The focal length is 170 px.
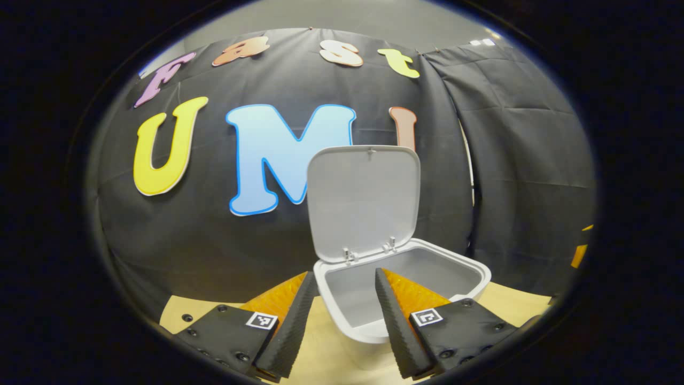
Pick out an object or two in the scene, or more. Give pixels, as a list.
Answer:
- grey garbage bin (374, 334)

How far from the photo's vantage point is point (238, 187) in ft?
1.25

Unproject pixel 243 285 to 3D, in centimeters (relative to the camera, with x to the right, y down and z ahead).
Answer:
(-32.1, 31.9, 41.7)

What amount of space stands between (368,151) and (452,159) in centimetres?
52.3

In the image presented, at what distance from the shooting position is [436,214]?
0.61 metres

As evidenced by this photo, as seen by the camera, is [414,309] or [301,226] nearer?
[414,309]

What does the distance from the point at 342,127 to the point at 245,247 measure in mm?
495

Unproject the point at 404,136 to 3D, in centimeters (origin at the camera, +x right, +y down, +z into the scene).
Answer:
(23.3, -27.0, 58.1)

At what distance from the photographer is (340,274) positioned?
28.1 cm

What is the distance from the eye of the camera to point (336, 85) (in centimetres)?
46.3

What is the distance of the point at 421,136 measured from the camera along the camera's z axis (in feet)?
2.02

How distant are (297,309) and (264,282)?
0.48m

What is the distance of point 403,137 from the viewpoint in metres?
0.58

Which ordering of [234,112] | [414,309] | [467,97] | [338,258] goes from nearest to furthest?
[414,309] < [338,258] < [234,112] < [467,97]

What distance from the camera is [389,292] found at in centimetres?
10.2

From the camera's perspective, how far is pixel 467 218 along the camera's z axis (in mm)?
568

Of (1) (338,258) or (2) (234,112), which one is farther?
(2) (234,112)

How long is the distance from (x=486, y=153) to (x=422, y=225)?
41.9 cm
